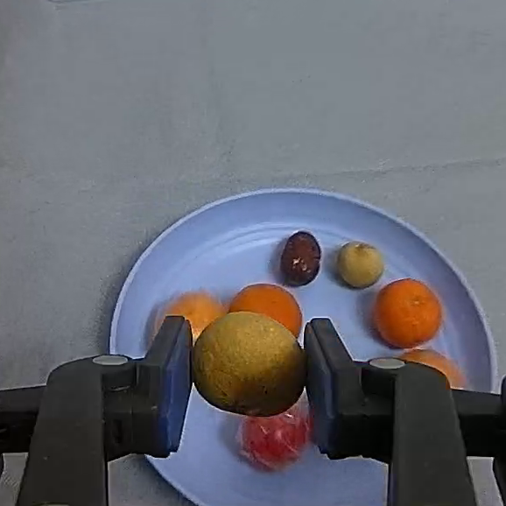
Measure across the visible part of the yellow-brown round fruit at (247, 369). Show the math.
Real size ~ 2.1 cm
Edge pixels: (241, 414), (256, 314)
Apparent size = sqrt((256 - 241)**2 + (414 - 314)**2) = 101 px
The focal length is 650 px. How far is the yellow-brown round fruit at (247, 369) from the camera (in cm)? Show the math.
Distance from the camera = focal length * real size / apparent size = 650 * 2.1 / 101 = 13.5 cm
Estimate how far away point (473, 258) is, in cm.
39.0
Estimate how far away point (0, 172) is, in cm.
35.4
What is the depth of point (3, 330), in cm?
28.7
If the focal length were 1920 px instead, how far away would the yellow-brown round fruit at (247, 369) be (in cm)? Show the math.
Distance from the camera = focal length * real size / apparent size = 1920 * 2.1 / 101 = 39.9 cm
